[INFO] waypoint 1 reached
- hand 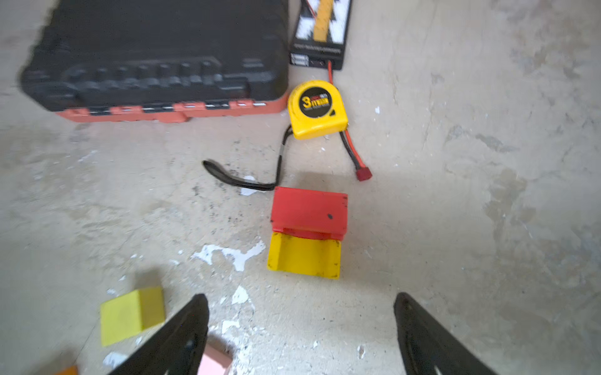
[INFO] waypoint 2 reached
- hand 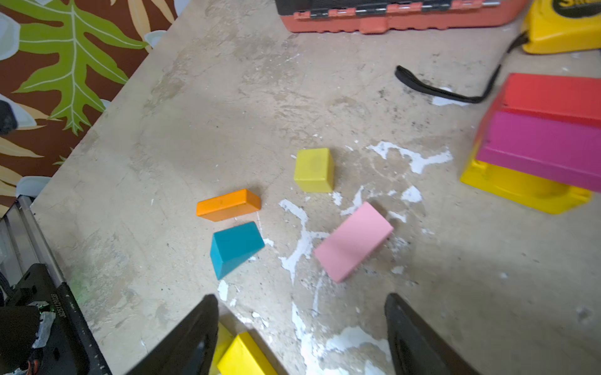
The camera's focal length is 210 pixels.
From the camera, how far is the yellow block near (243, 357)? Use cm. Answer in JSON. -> {"value_cm": 16.3}
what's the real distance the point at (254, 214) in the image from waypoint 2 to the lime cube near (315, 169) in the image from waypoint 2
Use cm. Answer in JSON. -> {"value_cm": 8.4}
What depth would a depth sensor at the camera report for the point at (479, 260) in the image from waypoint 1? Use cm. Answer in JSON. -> {"value_cm": 19.2}
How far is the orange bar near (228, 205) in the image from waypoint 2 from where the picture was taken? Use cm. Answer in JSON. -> {"value_cm": 20.2}
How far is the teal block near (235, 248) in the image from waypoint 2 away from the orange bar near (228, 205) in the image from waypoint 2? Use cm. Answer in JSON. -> {"value_cm": 3.9}
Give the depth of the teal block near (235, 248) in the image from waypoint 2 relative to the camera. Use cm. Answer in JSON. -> {"value_cm": 19.4}
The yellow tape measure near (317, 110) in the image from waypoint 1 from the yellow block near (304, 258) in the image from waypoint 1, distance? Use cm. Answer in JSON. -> {"value_cm": 13.6}
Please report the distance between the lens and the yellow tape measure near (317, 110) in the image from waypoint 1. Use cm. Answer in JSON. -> {"value_cm": 21.6}
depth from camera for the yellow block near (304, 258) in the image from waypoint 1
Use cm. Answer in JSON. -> {"value_cm": 18.5}
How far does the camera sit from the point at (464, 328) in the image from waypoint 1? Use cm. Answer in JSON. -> {"value_cm": 17.6}
